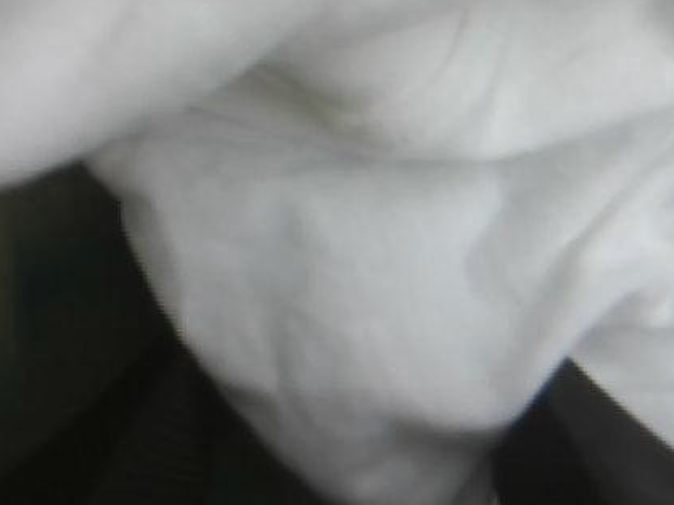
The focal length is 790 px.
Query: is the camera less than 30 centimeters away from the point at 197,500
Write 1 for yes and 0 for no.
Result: 1
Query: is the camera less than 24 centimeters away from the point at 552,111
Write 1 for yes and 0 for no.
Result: 1
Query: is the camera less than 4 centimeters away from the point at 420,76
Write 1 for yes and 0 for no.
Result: 0
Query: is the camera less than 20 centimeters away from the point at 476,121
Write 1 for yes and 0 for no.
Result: 1
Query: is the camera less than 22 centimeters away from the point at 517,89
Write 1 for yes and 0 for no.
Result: 1
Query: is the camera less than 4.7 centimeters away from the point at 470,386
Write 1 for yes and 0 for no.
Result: 0
